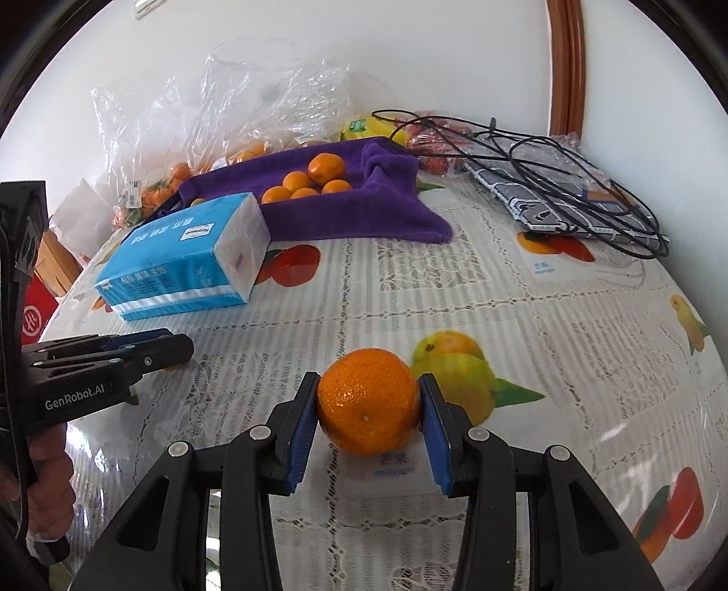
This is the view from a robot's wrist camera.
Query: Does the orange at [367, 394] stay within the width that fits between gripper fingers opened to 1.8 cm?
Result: no
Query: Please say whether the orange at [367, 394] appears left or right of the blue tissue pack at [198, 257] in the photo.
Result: right
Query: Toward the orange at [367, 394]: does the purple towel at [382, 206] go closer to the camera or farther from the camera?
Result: closer
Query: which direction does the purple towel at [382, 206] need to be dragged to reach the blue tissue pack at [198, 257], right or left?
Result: left
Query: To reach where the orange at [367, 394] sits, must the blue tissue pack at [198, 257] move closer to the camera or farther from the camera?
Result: closer
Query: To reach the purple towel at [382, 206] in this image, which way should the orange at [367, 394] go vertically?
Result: up
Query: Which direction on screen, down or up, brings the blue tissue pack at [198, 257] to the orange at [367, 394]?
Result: down
